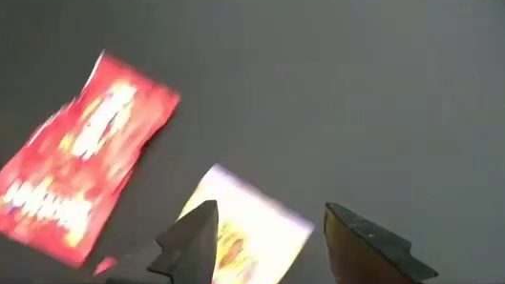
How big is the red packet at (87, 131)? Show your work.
Physical span ~ 14.2 cm
Endpoints: (22, 242), (126, 66)
Span in pixels = sqrt((126 - 22)**2 + (242 - 66)**2) = 204 px
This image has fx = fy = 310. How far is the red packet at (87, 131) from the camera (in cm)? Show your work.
Distance = focal length * physical span / span in pixels = 310 * 14.2 / 204 = 21.6 cm
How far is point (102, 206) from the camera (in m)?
0.209
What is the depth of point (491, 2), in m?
0.263
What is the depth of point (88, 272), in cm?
20.1
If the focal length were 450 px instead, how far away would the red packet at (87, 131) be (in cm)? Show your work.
Distance = focal length * physical span / span in pixels = 450 * 14.2 / 204 = 31.3 cm
